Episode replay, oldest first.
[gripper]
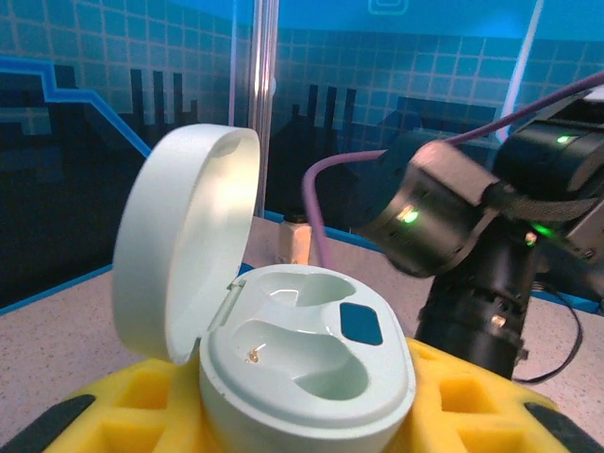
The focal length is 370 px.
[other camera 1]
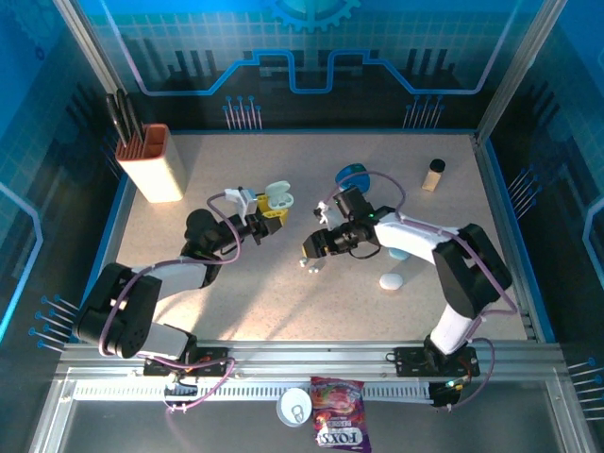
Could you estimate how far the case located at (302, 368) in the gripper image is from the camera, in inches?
The distance between the lens and the case located at (302, 368) in the gripper image is 2.6 in.
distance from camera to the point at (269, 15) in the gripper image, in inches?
The camera sees the point at (269, 15) in the gripper image at a depth of 30.1 in.
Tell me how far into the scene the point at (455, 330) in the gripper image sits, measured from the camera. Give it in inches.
The point at (455, 330) in the gripper image is at a depth of 8.1 in.
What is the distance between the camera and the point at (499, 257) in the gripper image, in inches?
Judging by eye, the point at (499, 257) in the gripper image is 8.3 in from the camera.
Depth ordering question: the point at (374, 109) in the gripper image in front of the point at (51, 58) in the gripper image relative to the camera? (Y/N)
N
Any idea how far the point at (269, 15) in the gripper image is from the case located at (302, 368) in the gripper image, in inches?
Measured point to point, the point at (269, 15) in the gripper image and the case located at (302, 368) in the gripper image are 33.2 in apart.
